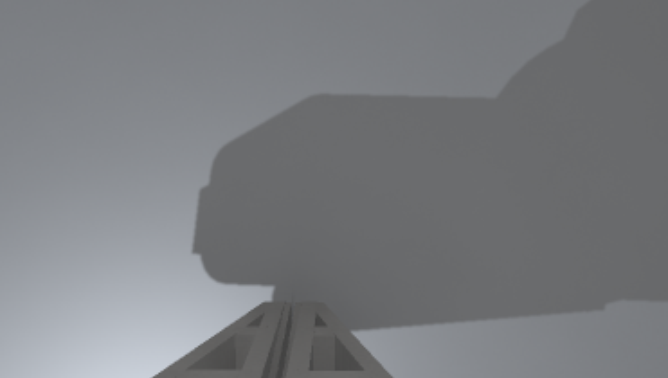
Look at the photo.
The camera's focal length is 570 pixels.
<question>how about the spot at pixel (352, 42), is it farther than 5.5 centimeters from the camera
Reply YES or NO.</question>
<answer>YES.</answer>
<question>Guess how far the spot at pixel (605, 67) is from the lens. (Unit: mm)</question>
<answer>128 millimeters.</answer>
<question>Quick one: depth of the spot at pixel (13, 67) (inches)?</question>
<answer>5.4 inches.</answer>
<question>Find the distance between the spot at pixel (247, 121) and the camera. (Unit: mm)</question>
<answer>132 millimeters.</answer>
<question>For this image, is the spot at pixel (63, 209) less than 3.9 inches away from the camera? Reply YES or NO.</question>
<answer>NO.</answer>
